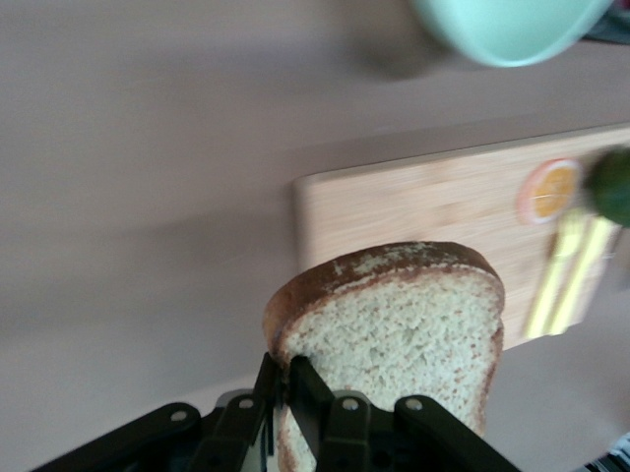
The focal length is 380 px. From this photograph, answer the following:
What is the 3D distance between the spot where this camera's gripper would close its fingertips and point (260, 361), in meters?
0.160

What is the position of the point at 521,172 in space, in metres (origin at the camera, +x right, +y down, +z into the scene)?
(0.160, -0.051, 0.298)

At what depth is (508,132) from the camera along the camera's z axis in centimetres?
29.3

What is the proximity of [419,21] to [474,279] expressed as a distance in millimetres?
168

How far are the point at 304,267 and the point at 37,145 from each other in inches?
6.93

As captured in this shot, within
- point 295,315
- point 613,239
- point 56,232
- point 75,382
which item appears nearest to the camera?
point 295,315

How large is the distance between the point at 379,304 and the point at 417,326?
22 mm

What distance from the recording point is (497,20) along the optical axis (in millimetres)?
220

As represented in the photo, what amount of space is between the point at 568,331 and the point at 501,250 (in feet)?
0.752

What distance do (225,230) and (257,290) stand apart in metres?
0.056

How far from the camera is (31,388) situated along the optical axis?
0.833ft

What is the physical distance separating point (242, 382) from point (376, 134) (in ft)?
0.740

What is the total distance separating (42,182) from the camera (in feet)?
0.657

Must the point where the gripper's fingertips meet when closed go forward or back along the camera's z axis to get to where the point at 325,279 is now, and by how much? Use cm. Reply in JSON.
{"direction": "back", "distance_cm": 2.1}

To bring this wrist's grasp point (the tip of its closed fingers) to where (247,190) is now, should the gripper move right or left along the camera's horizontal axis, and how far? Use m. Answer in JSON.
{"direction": "left", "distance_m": 0.034}

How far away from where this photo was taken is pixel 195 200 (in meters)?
0.234

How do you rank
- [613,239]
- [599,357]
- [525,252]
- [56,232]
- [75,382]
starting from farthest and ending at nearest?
[599,357] > [613,239] > [525,252] > [75,382] > [56,232]

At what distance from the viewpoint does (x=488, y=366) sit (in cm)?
17.5

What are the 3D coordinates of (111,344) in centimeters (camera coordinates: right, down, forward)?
(-14.1, 7.4, 25.9)

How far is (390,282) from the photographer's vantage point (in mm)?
142

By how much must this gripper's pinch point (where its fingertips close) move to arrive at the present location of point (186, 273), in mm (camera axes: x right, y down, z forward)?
(-77, -36, 90)

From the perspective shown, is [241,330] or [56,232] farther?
[241,330]

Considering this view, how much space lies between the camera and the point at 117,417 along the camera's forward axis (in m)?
0.291

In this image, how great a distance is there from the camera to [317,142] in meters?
0.243

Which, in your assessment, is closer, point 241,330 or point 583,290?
point 241,330

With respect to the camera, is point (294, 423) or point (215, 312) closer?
point (294, 423)

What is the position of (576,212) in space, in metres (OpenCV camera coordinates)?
(0.233, -0.022, 0.340)
